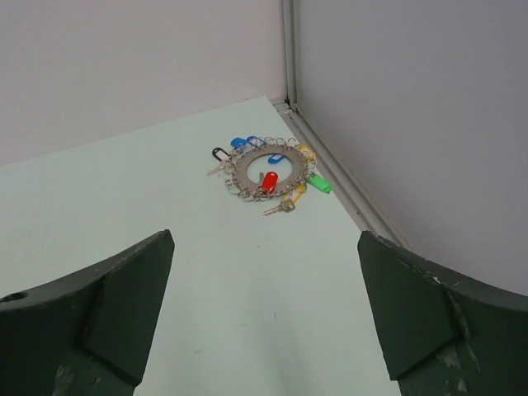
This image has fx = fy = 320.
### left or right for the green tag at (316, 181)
right

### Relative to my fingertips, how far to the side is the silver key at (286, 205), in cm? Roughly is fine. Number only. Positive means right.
+3

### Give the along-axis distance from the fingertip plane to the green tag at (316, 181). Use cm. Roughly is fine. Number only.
29

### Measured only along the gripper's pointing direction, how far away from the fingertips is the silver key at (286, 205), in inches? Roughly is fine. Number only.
9

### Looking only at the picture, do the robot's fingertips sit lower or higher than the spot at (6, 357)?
Higher.

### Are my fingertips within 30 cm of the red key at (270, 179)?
Nope.

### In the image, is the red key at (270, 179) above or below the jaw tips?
Above.

